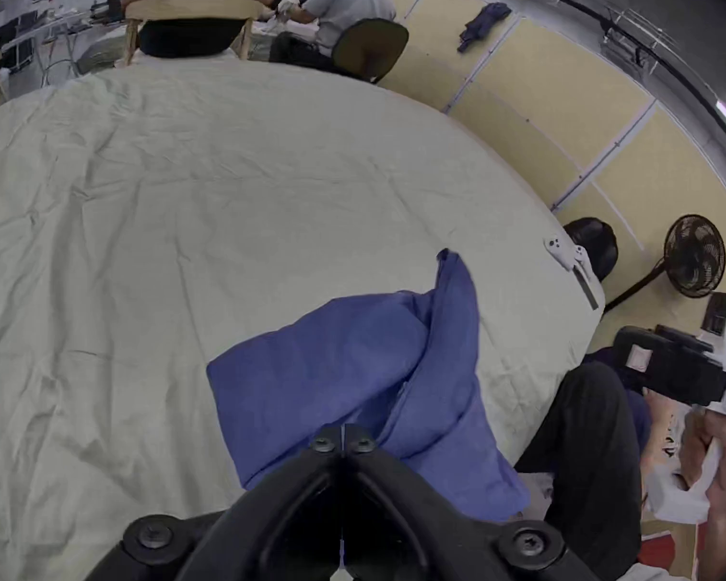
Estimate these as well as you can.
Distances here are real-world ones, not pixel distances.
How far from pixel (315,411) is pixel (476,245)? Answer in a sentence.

It comes to 40.1cm.

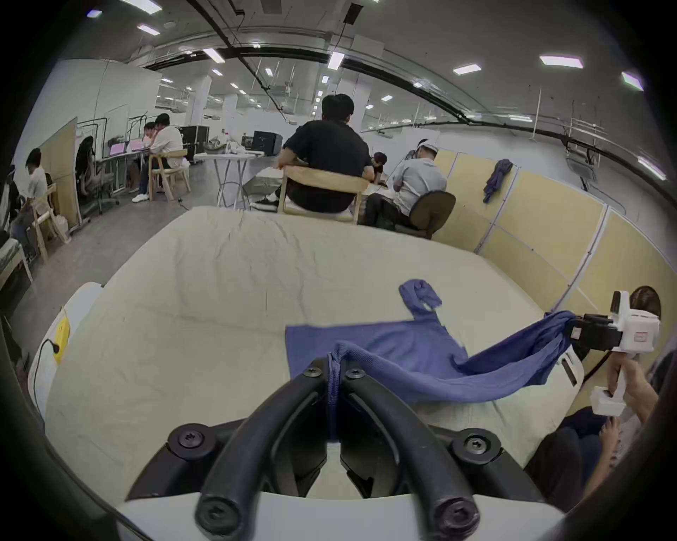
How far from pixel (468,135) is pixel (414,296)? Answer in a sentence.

It comes to 877.6cm.

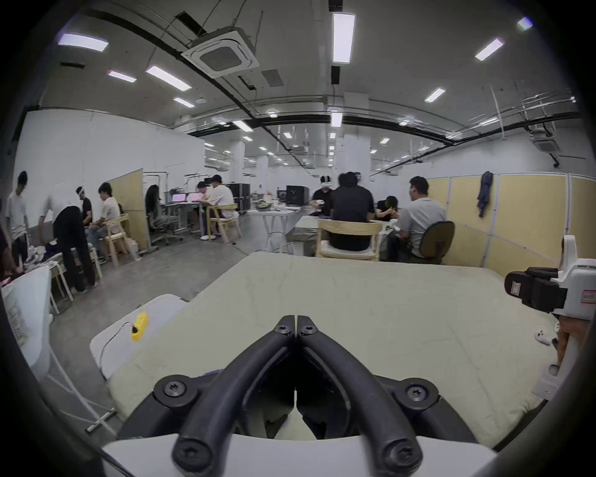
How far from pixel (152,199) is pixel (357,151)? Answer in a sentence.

It comes to 646.0cm.

